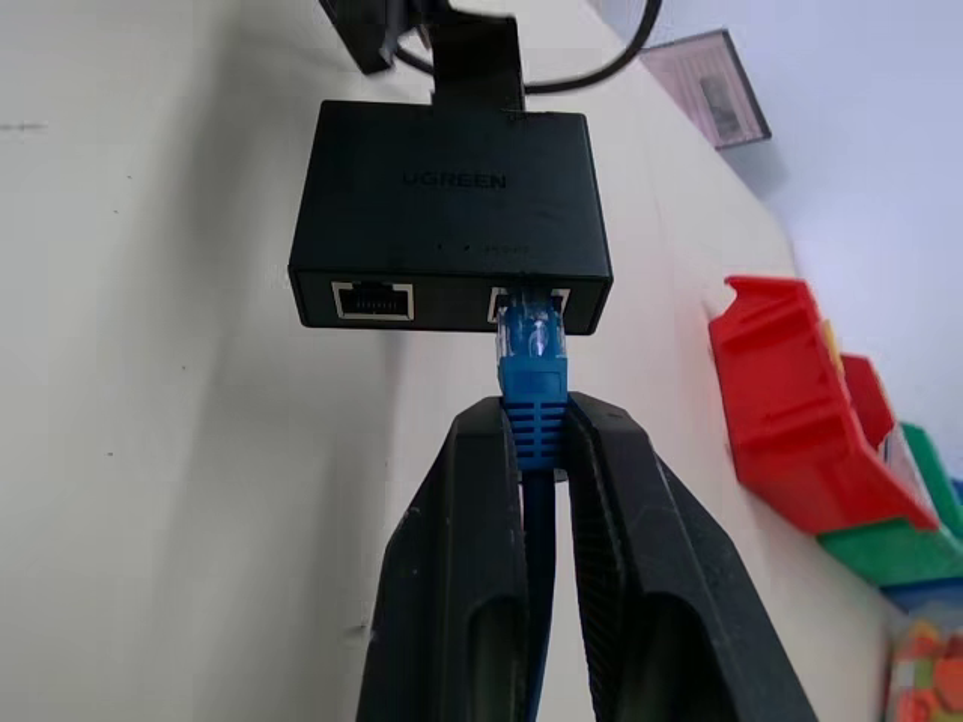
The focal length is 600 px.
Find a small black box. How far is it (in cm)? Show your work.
Location: (437, 209)
Edge pixels: (300, 213), (602, 222)
Size in the image = √((602 − 300)² + (222 − 213)²) = 302 px
Real size ≈ 5.9 cm
Distance = focal length × real size ÷ size in the image = 600 × 5.9 ÷ 302 = 11.7 cm
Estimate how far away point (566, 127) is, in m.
0.136
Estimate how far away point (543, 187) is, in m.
0.123
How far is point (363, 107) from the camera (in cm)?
13.3
